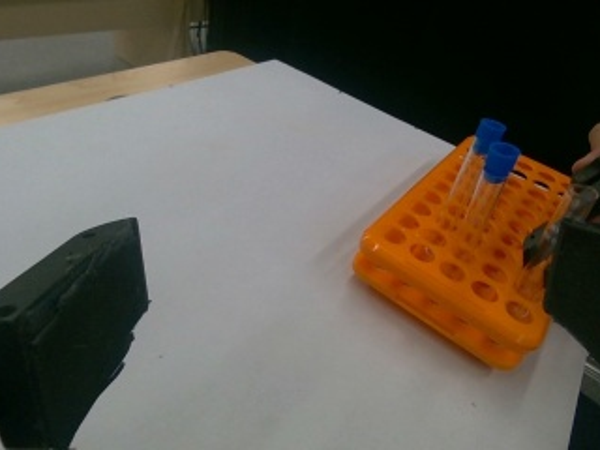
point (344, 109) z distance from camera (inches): 20.9
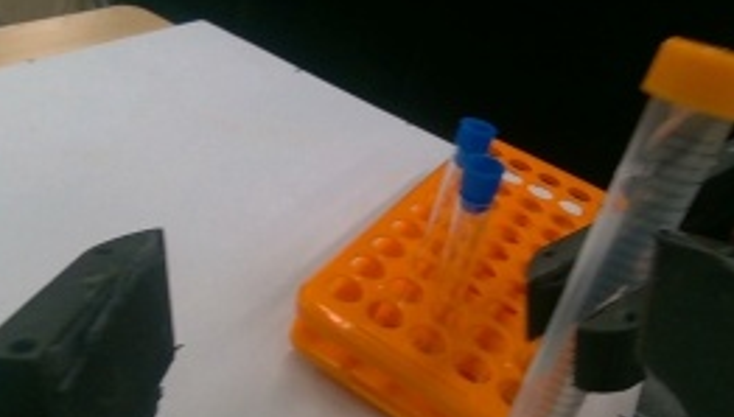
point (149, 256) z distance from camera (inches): 3.6
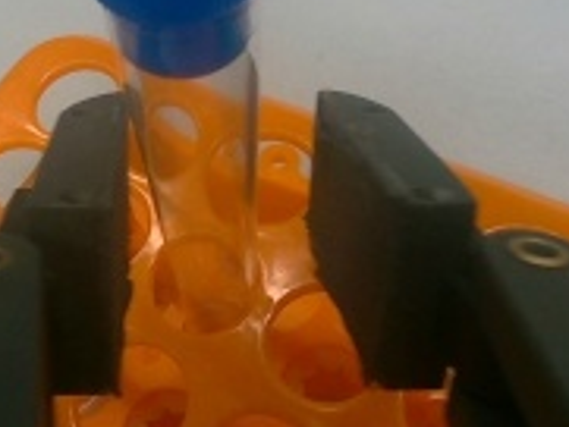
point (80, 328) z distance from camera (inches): 2.9
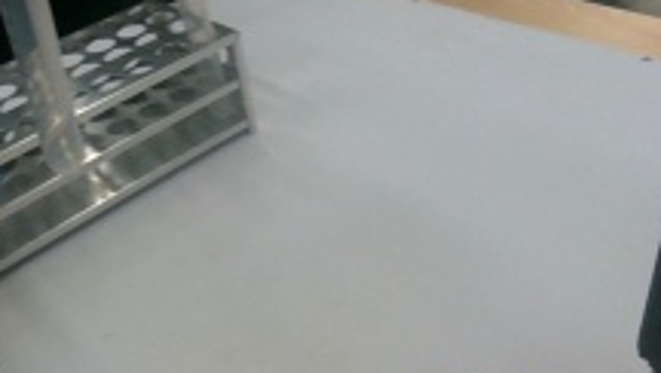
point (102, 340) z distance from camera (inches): 12.5
